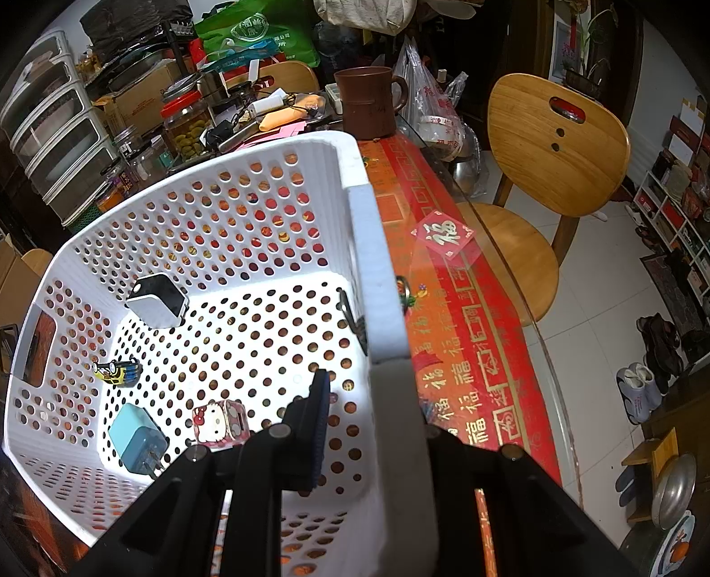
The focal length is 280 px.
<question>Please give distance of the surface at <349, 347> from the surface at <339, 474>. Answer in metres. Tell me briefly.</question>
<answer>About 0.088 m, straight-line.</answer>
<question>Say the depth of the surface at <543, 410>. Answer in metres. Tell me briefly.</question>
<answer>The depth is 0.154 m.</answer>
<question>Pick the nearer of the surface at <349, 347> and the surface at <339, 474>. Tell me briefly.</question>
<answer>That would be the surface at <339, 474>.</answer>
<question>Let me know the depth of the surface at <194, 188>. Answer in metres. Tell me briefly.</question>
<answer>Roughly 0.161 m.</answer>
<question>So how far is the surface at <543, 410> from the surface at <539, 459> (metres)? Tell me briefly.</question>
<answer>The distance is about 0.037 m.</answer>
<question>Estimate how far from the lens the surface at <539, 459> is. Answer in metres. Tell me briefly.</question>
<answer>About 0.134 m from the camera.</answer>
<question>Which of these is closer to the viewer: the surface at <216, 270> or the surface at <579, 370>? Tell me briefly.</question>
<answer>The surface at <216, 270> is closest.</answer>
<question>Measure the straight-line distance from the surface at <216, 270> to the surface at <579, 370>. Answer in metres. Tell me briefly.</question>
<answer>Looks like 1.287 m.</answer>
